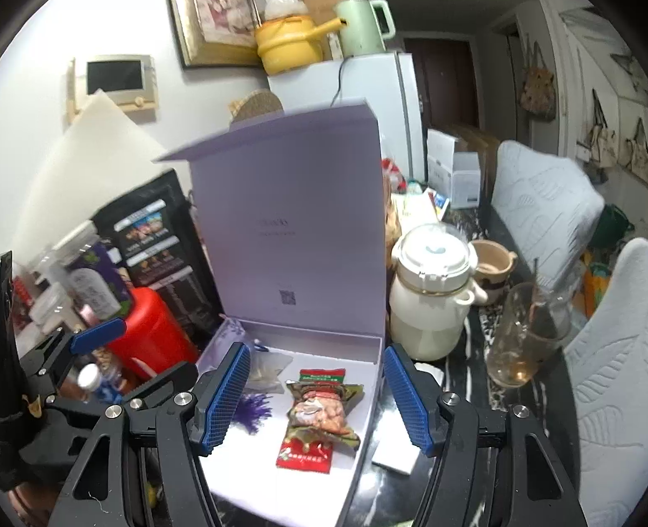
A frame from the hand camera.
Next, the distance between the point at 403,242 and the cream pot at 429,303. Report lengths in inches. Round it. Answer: 3 inches
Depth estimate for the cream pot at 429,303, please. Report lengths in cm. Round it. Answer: 23 centimeters
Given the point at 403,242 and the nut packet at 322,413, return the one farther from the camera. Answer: the point at 403,242
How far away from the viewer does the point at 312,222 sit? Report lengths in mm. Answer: 242 millimeters
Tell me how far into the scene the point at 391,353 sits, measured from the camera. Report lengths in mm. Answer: 106 millimeters
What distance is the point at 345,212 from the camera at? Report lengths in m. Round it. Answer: 0.23 meters
